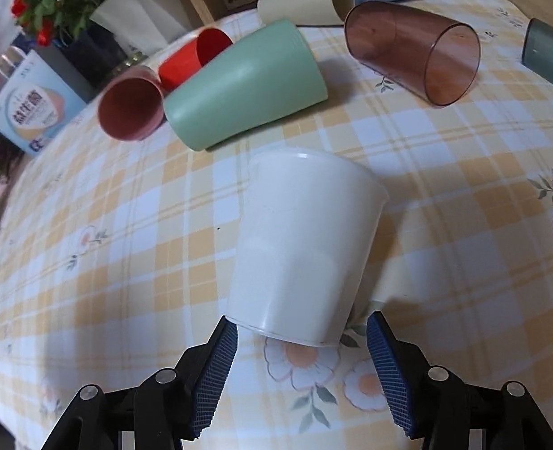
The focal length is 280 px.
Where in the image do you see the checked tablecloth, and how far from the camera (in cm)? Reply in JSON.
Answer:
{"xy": [483, 249], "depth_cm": 11.7}

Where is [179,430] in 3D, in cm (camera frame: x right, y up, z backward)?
(-2.7, -5.3, -5.5)

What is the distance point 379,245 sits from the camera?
5.40 inches

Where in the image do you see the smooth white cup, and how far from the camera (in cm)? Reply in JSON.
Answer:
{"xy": [304, 244], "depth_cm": 9.6}

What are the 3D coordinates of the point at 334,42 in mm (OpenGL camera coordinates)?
(56, 195, -243)

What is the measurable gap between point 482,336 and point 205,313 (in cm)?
15.0

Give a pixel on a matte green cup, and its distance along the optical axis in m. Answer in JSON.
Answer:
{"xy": [245, 87], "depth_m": 0.161}

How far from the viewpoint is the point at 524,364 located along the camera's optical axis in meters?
0.082

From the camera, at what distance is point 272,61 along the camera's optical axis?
0.492 feet

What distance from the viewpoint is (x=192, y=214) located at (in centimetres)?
18.6

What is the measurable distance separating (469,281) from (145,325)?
0.194 meters

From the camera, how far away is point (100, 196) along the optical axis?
9.63 inches

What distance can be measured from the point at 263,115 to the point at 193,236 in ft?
0.305

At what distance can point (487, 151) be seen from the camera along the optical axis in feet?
0.459

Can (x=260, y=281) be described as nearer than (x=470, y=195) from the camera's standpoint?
Yes

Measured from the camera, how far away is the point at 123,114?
0.830ft

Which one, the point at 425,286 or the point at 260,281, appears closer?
the point at 260,281

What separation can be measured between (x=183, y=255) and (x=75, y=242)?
6.19 inches

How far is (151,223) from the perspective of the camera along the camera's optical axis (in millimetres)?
197

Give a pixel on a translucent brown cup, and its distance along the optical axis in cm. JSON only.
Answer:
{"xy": [411, 50], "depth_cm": 13.9}

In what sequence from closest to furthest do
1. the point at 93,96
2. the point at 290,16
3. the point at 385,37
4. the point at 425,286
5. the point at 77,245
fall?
the point at 425,286 < the point at 385,37 < the point at 77,245 < the point at 290,16 < the point at 93,96
